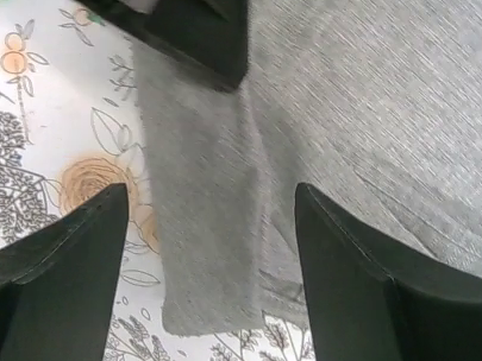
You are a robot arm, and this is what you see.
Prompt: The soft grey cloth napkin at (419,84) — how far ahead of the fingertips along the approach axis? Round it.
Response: Approximately 8cm

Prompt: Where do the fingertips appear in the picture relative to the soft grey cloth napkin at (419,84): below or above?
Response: Below

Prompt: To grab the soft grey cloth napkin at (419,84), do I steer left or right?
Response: Right

